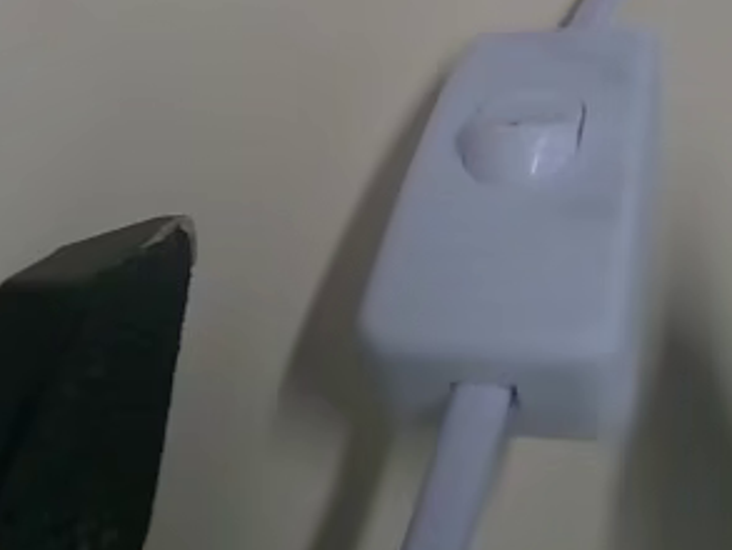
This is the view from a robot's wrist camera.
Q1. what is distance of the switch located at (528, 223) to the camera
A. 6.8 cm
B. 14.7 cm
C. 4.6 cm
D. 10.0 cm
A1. D

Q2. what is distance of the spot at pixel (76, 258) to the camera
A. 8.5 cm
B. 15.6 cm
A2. A

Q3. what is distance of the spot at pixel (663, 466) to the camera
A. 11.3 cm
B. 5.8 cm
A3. A

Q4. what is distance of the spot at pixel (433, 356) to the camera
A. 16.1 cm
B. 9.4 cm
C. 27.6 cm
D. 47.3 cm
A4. B

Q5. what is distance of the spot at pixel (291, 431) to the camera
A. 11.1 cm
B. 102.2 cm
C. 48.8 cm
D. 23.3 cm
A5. A

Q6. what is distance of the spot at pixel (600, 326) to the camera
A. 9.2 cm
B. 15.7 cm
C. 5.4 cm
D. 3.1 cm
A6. A

